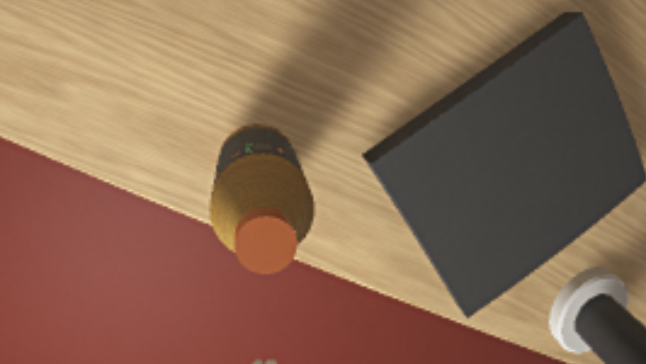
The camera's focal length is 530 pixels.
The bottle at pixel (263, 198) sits 0.265 meters from the camera.
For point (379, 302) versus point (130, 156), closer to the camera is point (130, 156).
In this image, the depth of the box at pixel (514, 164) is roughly 0.400 meters.
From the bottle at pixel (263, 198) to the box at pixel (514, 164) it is 0.227 meters.
